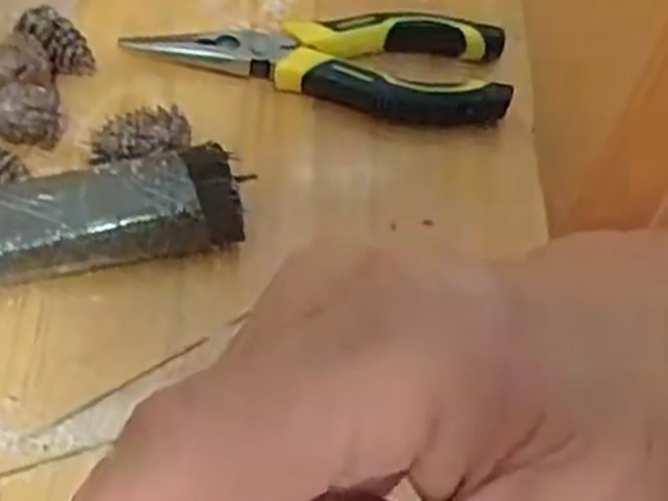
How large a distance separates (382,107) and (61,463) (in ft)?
0.61

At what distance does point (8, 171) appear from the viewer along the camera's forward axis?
31.1 cm

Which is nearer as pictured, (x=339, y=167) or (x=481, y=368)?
(x=481, y=368)

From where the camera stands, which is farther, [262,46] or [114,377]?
[262,46]

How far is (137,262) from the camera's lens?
304mm

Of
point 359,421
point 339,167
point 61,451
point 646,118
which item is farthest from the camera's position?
point 646,118

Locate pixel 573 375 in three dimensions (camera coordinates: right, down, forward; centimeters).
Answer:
(3.6, 1.9, 13.0)

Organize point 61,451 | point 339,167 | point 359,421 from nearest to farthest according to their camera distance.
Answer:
point 359,421 → point 61,451 → point 339,167

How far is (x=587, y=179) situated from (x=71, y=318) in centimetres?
42.7

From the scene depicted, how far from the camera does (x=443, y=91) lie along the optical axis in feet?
1.16

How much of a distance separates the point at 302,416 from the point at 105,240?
196 mm

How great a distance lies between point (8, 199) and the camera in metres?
0.29

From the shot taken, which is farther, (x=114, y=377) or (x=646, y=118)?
(x=646, y=118)

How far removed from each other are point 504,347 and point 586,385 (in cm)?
1.6

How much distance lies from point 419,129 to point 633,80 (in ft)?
0.86

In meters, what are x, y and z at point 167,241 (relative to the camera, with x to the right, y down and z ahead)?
(-0.059, -0.003, 0.302)

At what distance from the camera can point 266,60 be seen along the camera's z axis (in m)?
0.36

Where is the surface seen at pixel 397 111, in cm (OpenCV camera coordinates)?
(2.6, -5.7, 35.8)

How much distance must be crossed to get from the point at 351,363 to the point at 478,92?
0.25 metres

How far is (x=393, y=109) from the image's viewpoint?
357mm

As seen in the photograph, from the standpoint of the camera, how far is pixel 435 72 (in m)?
0.38

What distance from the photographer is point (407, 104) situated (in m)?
0.36

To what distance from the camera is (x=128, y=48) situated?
368 mm
